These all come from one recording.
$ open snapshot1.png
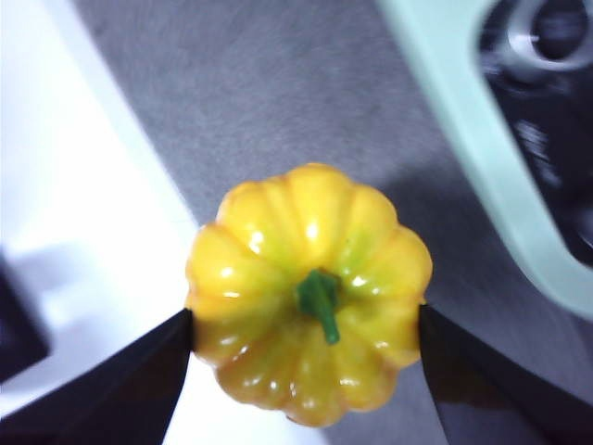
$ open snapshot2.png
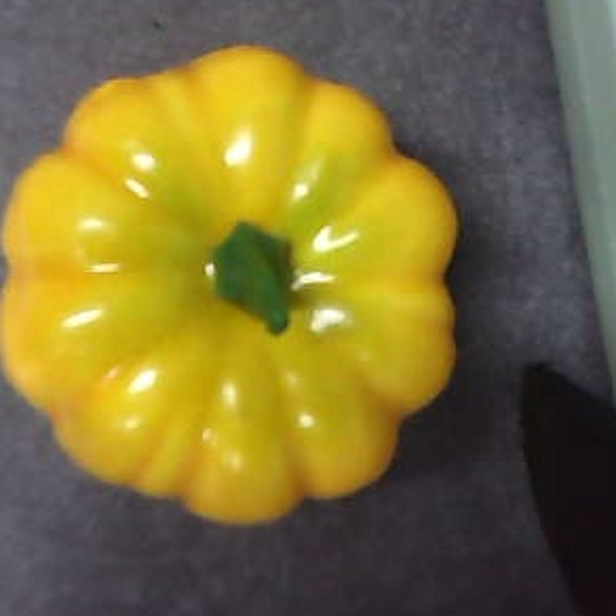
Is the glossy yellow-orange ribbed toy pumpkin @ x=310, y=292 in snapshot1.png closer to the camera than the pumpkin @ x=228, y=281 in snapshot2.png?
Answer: yes
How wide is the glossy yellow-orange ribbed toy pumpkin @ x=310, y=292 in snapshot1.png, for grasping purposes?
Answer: 67 mm
